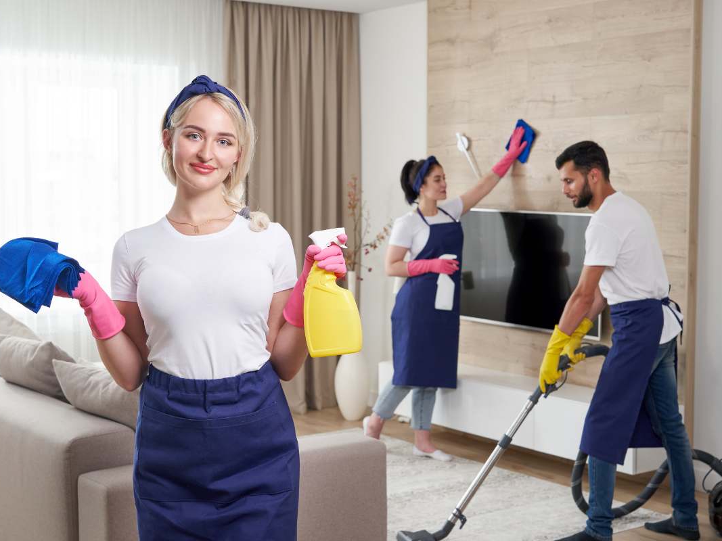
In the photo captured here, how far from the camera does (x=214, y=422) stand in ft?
5.83

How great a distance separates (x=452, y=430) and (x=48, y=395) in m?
2.80

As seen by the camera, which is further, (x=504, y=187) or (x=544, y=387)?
(x=504, y=187)

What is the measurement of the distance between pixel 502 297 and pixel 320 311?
3.43 m

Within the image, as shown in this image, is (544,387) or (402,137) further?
(402,137)

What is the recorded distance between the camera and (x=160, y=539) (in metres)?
1.80

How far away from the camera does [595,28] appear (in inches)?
180

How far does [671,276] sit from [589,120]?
0.90m

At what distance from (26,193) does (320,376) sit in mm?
2210

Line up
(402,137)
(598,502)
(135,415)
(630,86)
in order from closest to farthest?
(135,415) < (598,502) < (630,86) < (402,137)

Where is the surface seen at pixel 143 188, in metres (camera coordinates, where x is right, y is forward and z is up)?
(-1.31, 5.54, 0.50)

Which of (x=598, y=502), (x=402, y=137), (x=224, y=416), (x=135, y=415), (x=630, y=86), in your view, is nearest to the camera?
(x=224, y=416)

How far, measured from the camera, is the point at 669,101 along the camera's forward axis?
4.22 meters

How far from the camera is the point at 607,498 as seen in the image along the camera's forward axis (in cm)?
341

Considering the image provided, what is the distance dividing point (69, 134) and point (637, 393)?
11.3ft

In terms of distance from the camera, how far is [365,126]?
6.21 metres

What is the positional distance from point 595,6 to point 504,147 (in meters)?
0.88

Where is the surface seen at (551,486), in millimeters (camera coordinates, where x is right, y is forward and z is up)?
(886, 4314, -1008)

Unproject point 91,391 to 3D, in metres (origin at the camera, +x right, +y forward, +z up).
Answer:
(-0.85, 2.90, -0.38)

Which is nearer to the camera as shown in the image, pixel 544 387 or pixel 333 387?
pixel 544 387

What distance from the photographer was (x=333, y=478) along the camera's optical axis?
2.85 meters

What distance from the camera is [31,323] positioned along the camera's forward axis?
16.9 ft

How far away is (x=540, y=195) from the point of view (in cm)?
488
